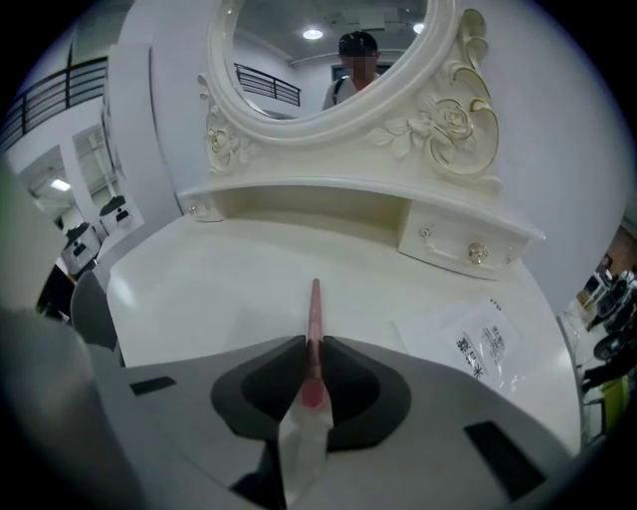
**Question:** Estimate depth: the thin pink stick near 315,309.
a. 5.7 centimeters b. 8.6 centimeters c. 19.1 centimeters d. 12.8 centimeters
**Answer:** d. 12.8 centimeters

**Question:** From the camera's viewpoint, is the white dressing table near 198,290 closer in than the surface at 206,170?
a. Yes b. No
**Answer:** a. Yes

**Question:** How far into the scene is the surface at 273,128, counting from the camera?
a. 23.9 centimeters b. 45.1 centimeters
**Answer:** a. 23.9 centimeters

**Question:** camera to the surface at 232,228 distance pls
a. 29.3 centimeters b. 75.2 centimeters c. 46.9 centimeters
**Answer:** a. 29.3 centimeters

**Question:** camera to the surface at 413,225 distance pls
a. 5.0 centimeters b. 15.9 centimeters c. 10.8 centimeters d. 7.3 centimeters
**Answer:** b. 15.9 centimeters

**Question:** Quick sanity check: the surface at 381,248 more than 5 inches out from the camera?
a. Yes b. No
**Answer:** a. Yes

